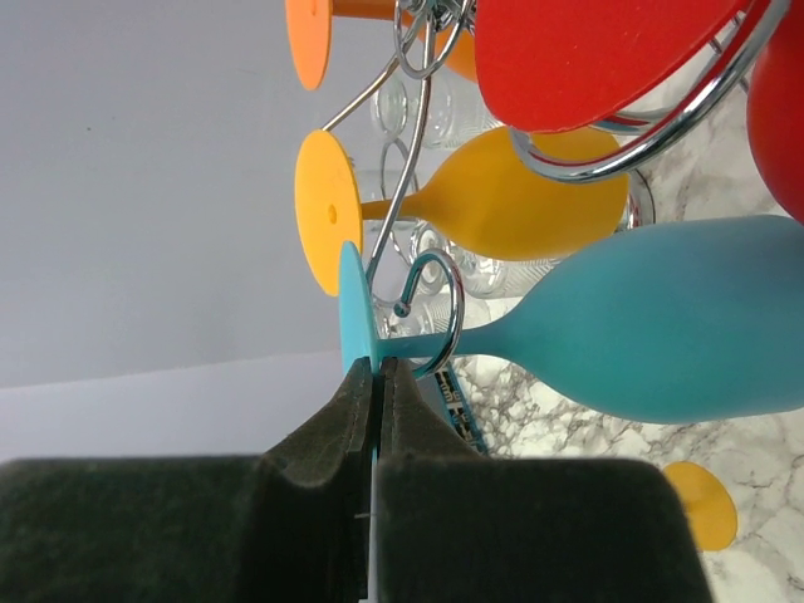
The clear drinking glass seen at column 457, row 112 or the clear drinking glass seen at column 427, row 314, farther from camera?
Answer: the clear drinking glass seen at column 427, row 314
